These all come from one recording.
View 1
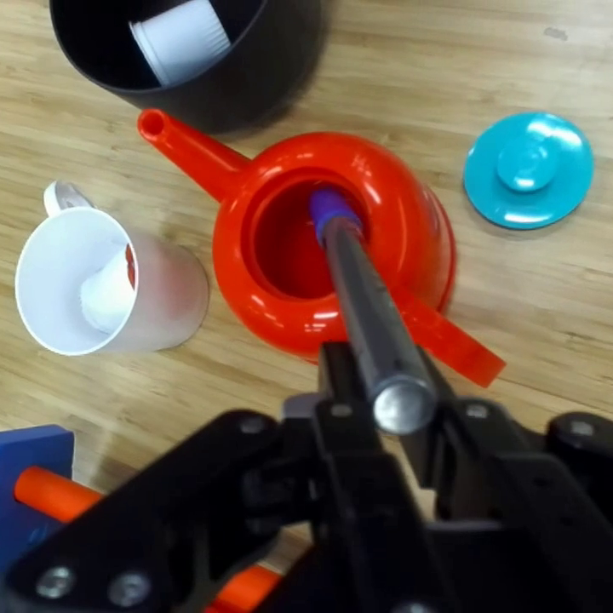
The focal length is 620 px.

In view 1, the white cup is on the left.
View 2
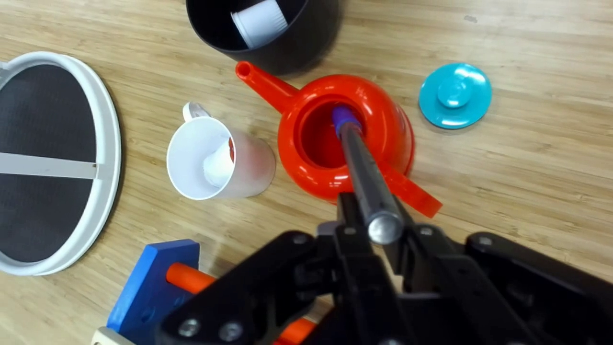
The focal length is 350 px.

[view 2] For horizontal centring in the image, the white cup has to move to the right.
